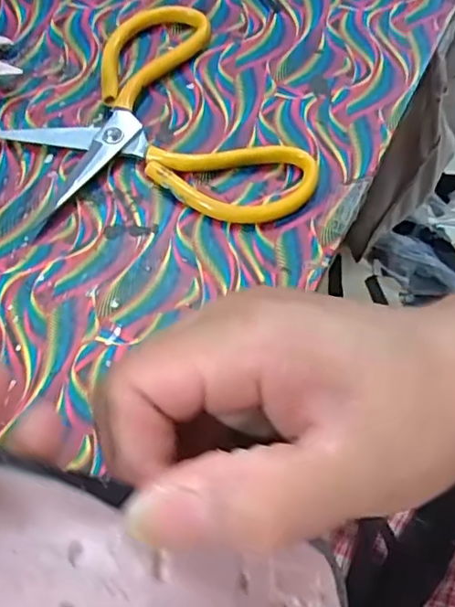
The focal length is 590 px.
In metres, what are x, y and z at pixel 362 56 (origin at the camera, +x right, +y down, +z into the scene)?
(0.091, -0.168, 0.408)

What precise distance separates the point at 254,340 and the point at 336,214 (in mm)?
212

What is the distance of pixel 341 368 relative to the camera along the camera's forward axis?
0.498 feet

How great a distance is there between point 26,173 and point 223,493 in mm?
269

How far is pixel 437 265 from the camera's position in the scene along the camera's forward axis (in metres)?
1.118

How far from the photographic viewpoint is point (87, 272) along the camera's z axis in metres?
0.320

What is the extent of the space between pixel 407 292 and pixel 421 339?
97.6 centimetres

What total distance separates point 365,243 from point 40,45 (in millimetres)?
402

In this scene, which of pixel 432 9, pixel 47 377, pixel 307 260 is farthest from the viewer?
pixel 432 9

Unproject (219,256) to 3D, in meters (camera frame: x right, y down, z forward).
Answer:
(-0.004, -0.026, 0.331)

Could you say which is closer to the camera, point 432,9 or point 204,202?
point 204,202

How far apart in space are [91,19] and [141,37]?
0.040m

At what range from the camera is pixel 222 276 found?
32.4 cm

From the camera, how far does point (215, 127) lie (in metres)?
0.374

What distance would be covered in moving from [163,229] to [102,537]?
218mm

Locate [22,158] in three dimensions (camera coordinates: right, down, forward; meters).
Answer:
(-0.123, -0.087, 0.350)

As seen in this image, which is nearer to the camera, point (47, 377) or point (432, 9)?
point (47, 377)

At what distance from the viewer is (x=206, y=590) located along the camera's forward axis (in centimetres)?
15.0

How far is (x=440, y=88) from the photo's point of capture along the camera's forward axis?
461mm

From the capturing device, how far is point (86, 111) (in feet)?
1.214

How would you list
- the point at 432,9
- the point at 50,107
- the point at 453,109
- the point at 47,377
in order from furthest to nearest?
the point at 453,109 > the point at 432,9 > the point at 50,107 > the point at 47,377

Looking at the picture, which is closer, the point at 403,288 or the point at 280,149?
the point at 280,149

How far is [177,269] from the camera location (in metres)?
0.325
